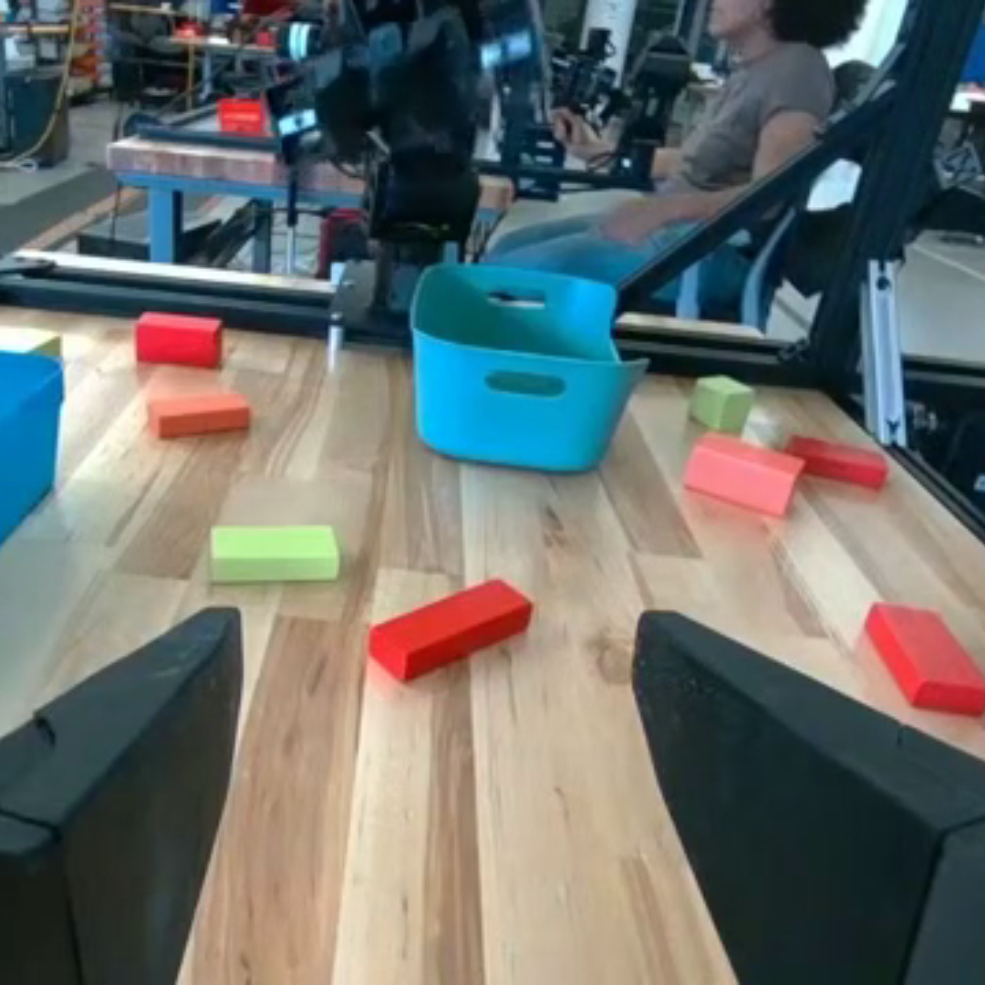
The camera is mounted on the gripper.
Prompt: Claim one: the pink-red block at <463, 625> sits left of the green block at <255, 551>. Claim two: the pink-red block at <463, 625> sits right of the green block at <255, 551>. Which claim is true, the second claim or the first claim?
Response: the second claim

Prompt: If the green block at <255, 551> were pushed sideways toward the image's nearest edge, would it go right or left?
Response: left

